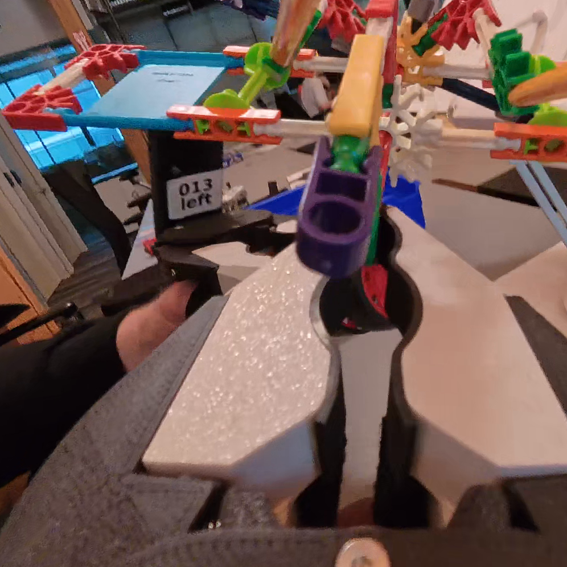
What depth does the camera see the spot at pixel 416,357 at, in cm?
7.8 cm.
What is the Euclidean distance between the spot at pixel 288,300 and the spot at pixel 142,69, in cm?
Around 13.2 cm.
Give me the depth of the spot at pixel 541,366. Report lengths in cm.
Its depth is about 7.3 cm.
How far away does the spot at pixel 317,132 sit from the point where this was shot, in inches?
Roughly 5.1 in.
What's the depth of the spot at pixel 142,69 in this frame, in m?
Depth: 0.181 m.
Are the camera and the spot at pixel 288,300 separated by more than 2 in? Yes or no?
yes
